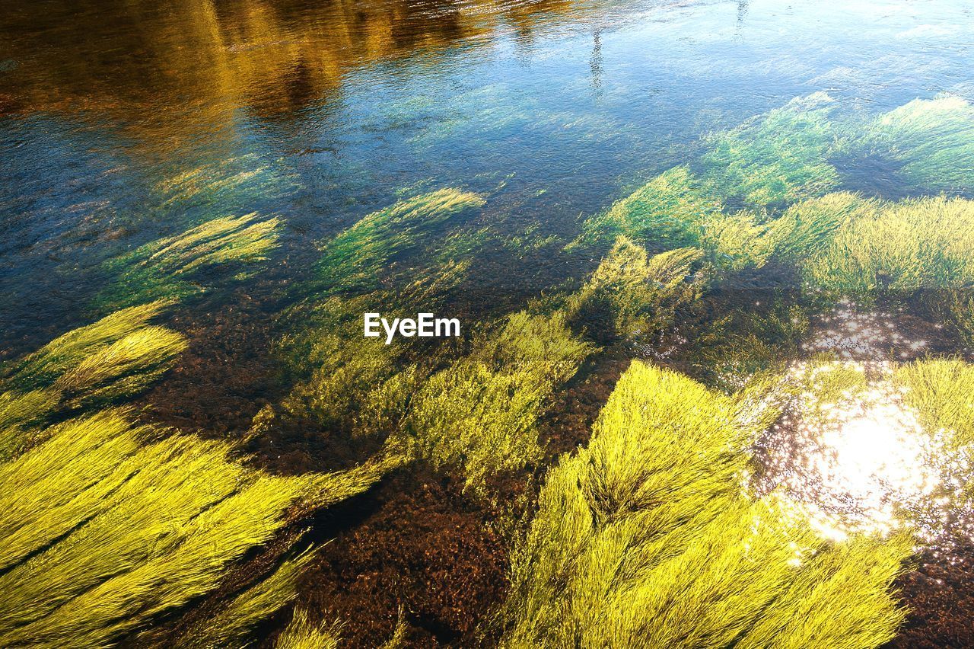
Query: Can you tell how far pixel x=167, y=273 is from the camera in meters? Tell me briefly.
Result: 2.45 meters from the camera.
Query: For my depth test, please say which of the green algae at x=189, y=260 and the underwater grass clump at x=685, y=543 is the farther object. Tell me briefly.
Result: It's the green algae.
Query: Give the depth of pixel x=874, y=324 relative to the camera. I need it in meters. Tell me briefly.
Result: That's 1.94 meters.
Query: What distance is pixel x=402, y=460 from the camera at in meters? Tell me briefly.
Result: Roughly 1.64 meters.
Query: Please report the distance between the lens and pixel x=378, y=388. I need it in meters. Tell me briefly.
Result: Roughly 1.86 meters.
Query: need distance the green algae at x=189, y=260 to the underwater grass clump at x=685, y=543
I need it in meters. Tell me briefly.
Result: Best guess: 2.37 meters.
